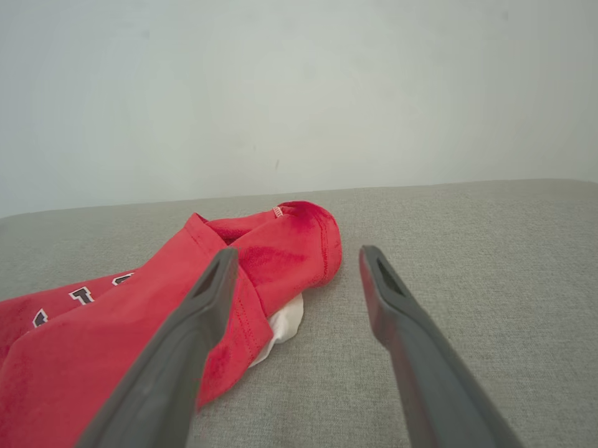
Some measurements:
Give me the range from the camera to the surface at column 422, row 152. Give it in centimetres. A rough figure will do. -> Depth: 56 cm.
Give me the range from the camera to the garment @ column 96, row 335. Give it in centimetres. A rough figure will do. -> Depth: 19 cm.
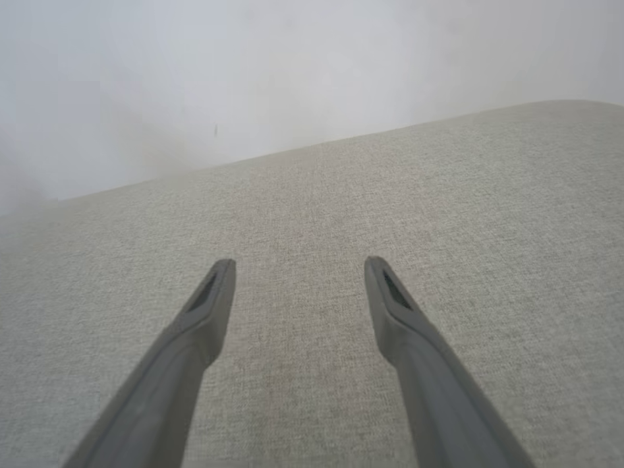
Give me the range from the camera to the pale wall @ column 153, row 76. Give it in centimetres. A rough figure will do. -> Depth: 48 cm.
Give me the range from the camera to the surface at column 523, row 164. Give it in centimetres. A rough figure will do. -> Depth: 25 cm.
